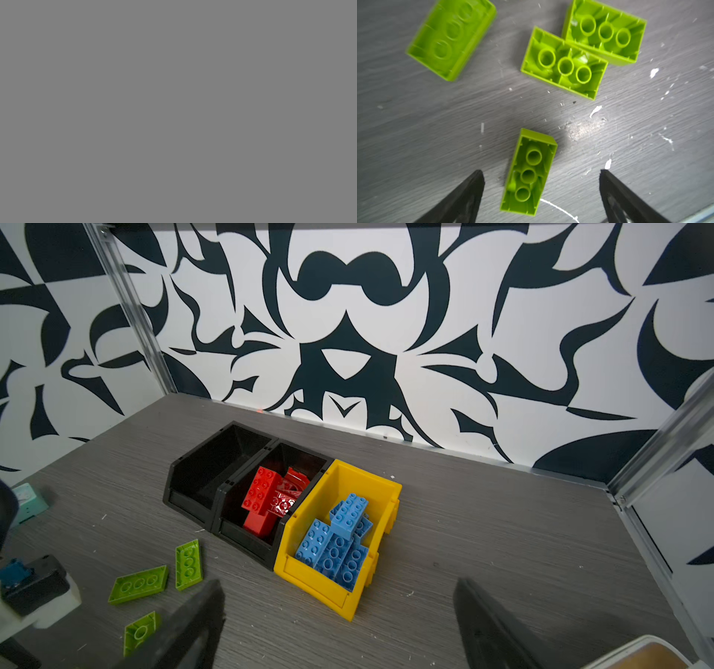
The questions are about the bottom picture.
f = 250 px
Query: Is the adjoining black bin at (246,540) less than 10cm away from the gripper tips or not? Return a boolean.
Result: False
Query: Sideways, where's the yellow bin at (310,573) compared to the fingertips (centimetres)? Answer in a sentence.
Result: I need to move sideways to line up with the yellow bin at (310,573), and the move is 3.8cm to the left.
